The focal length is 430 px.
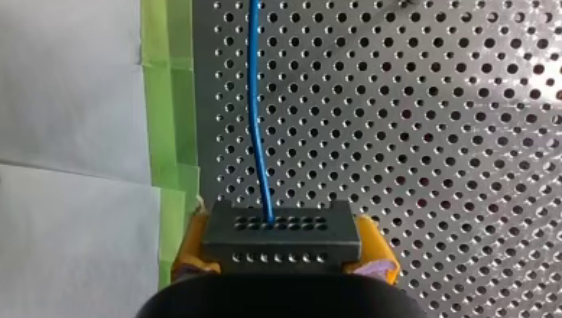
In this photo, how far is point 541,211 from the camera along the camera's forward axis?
0.386 meters

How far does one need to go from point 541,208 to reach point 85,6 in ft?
1.490

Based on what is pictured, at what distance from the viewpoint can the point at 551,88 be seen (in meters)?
0.360

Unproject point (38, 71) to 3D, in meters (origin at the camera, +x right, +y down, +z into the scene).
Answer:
(-0.245, -0.088, 0.440)

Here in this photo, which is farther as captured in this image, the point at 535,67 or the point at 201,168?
the point at 201,168

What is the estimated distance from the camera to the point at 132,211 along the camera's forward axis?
1.495 ft

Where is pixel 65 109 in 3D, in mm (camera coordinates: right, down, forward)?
(-220, -51, 444)

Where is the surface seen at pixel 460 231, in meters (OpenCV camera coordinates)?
(0.163, 0.066, 0.398)

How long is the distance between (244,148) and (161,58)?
11.5 centimetres

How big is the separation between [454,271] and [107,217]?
0.355 meters

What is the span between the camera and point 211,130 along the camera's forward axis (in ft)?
1.372

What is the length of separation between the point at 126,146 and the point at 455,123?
31.3 cm

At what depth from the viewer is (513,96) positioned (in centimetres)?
36.7

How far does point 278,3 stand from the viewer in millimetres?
383

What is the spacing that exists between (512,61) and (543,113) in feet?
0.167

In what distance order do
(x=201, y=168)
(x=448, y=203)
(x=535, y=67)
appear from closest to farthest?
(x=535, y=67), (x=448, y=203), (x=201, y=168)

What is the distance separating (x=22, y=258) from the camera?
1.668 feet

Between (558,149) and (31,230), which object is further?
(31,230)

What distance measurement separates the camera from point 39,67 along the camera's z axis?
43.8 centimetres

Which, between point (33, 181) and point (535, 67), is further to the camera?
point (33, 181)

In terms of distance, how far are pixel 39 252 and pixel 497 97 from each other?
504mm

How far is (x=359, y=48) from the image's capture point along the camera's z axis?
379 mm

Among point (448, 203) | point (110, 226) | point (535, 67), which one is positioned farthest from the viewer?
point (110, 226)
